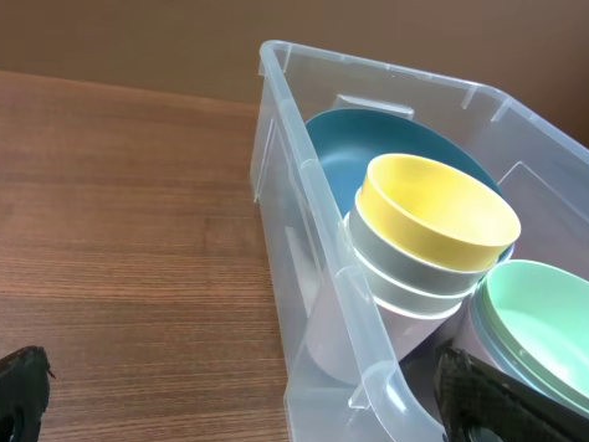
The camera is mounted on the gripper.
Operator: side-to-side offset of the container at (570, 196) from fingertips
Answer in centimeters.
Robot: Roughly 27.7 centimeters to the right.
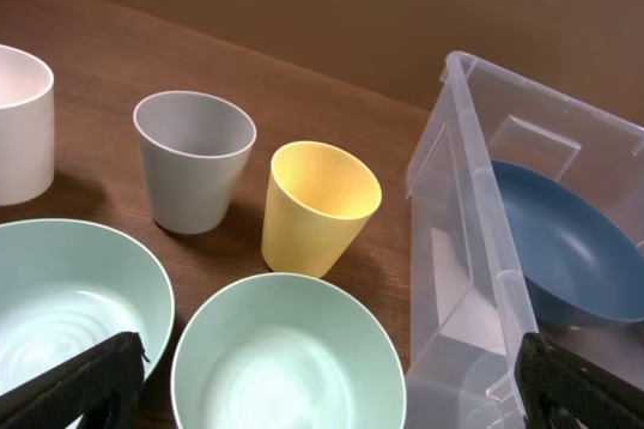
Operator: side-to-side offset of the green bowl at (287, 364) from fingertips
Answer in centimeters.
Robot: Roughly 2.7 centimeters to the left.
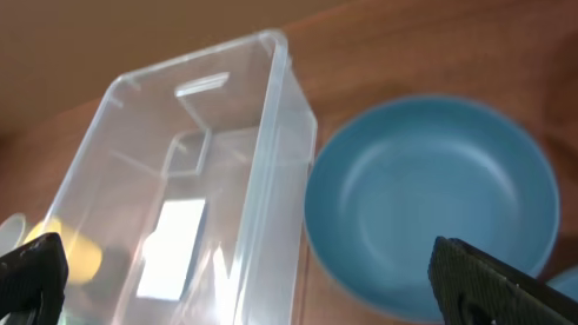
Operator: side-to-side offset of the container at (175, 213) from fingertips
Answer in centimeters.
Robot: Roughly 11.2 centimeters to the left.
